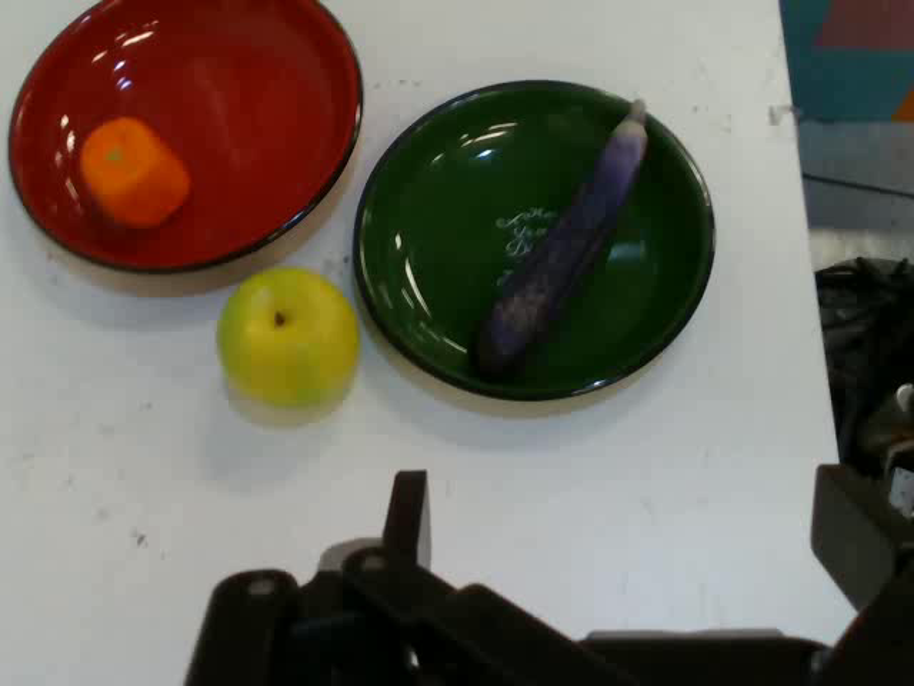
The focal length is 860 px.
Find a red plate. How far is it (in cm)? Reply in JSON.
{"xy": [249, 85], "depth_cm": 63.2}
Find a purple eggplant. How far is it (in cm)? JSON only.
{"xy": [531, 300], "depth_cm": 51.2}
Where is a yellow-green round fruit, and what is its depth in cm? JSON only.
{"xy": [287, 336], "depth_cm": 48.7}
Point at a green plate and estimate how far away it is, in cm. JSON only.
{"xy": [477, 179], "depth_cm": 59.1}
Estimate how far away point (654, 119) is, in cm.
56.5
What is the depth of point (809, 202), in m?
1.248
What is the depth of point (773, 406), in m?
0.517
